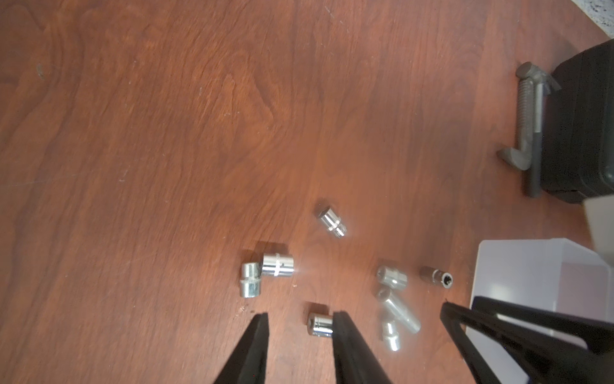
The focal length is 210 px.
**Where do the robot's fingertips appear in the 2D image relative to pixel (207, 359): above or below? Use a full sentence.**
In the 2D image, the robot's fingertips are above pixel (207, 359).

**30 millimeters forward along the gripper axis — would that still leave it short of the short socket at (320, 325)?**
yes

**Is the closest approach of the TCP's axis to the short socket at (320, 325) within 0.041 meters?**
no

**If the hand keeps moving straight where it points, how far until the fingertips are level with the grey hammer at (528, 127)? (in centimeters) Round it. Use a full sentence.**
In the gripper's forward direction, the gap from the tips to the grey hammer at (528, 127) measures 23 centimeters.

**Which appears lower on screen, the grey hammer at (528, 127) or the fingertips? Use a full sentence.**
In the picture, the fingertips appear lower than the grey hammer at (528, 127).

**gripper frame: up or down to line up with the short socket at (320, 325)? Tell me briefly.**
You'd move down.

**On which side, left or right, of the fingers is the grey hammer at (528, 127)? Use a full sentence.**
The side of the gripper that the grey hammer at (528, 127) is on is the right.

